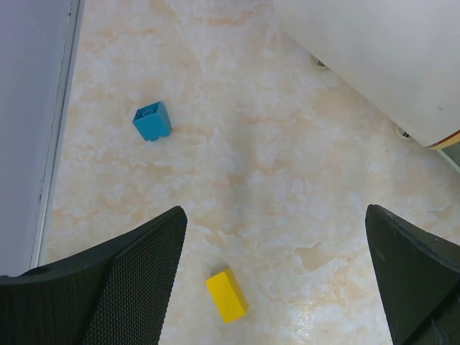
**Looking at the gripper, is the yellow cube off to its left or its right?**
left

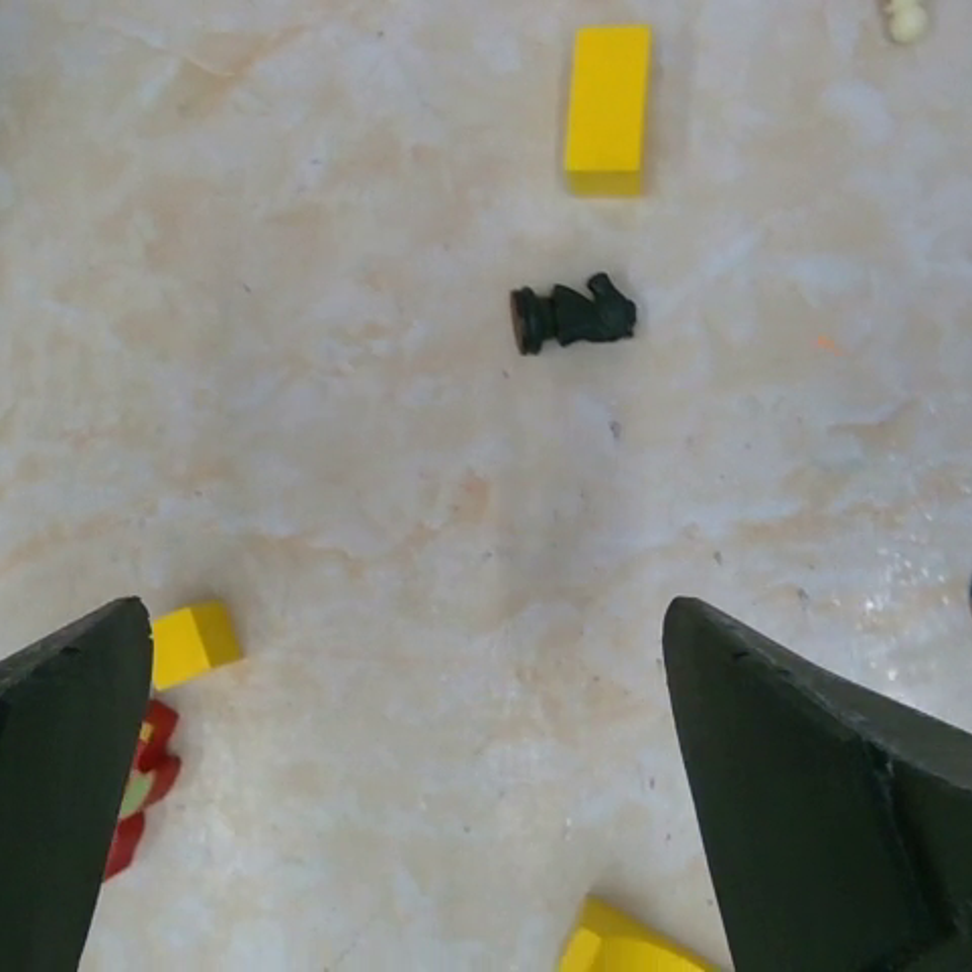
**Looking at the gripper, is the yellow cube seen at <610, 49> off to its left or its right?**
right

